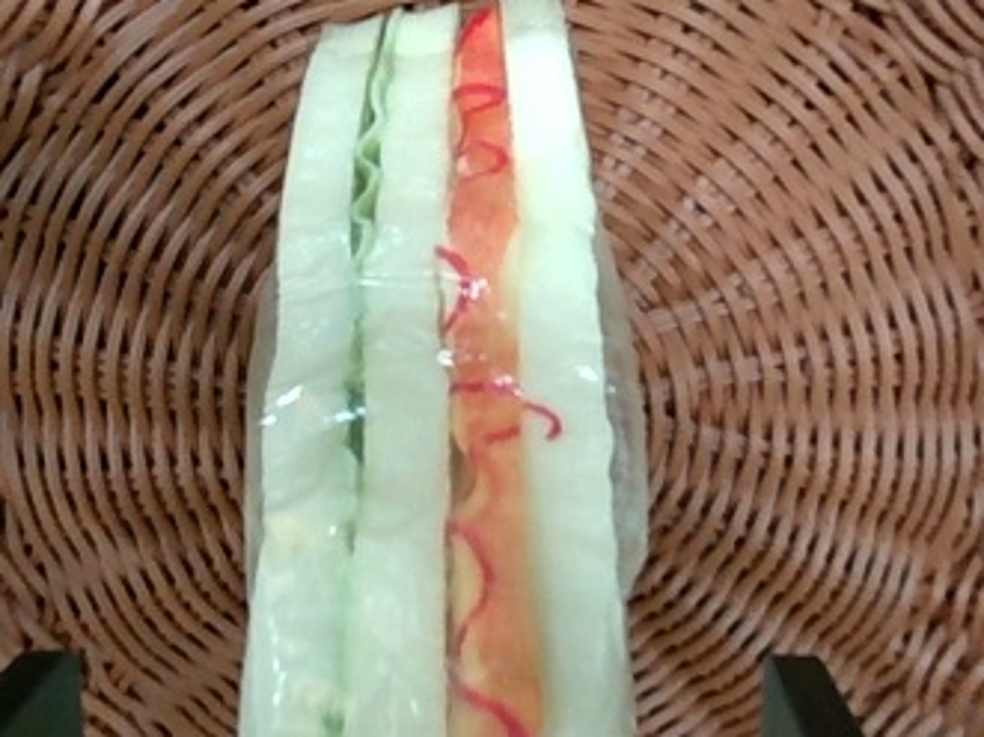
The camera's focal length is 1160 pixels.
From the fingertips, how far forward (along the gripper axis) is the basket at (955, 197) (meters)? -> 0.080
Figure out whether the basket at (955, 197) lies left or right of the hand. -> right
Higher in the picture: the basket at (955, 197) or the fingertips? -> the basket at (955, 197)
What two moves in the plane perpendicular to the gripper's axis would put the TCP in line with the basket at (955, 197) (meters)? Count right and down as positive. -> [0.102, -0.061]
